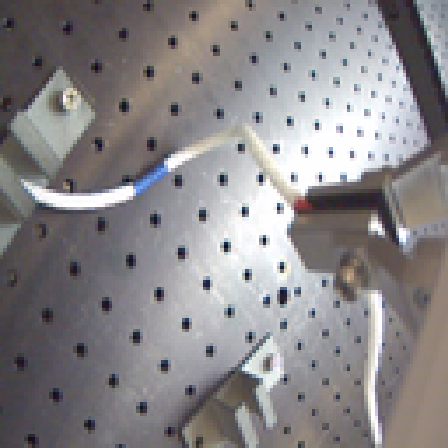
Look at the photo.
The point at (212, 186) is 0mm above the table.
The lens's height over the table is 192mm.
